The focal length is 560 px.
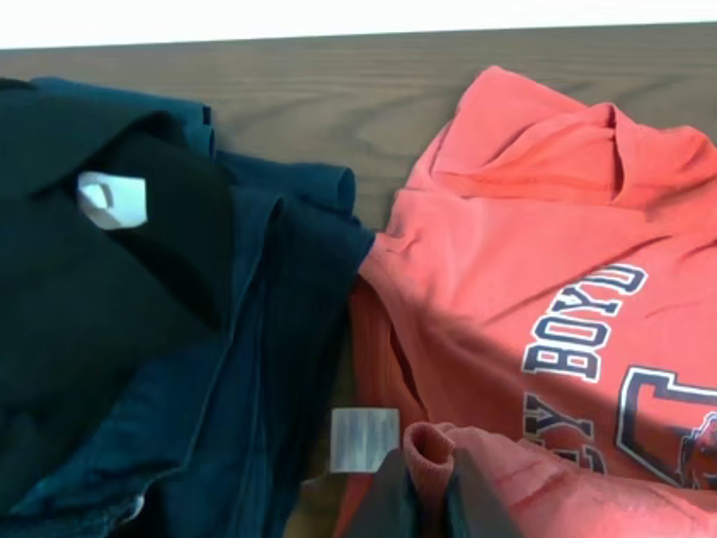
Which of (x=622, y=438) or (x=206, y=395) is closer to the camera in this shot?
(x=206, y=395)

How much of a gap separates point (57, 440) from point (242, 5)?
32.3cm

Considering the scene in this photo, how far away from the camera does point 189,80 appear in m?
0.42

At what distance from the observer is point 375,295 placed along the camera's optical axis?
1.031 feet

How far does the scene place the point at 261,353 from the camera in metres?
0.26

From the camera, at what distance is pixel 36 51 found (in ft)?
1.40

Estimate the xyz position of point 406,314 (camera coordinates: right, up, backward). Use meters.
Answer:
(0.028, -0.026, -0.317)

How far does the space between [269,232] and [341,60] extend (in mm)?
203

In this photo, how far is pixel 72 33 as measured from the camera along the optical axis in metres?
0.42

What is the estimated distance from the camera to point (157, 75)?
1.381 feet

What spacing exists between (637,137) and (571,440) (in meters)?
0.22

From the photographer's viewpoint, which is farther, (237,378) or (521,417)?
(521,417)

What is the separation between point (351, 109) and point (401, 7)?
9.4 centimetres

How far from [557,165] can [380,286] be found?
156mm

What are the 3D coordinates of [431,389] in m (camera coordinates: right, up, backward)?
(0.041, -0.066, -0.300)

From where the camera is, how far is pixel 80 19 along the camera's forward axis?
1.359 ft

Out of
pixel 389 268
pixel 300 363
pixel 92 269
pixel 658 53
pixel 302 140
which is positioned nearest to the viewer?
pixel 92 269

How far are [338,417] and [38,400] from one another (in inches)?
5.22

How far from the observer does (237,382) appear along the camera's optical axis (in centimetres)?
24.7

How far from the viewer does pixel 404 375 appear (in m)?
0.30

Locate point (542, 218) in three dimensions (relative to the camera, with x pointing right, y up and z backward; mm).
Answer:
(121, 33, -353)

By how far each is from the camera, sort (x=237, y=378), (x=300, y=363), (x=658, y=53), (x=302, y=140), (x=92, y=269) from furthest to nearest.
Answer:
(x=658, y=53), (x=302, y=140), (x=300, y=363), (x=237, y=378), (x=92, y=269)
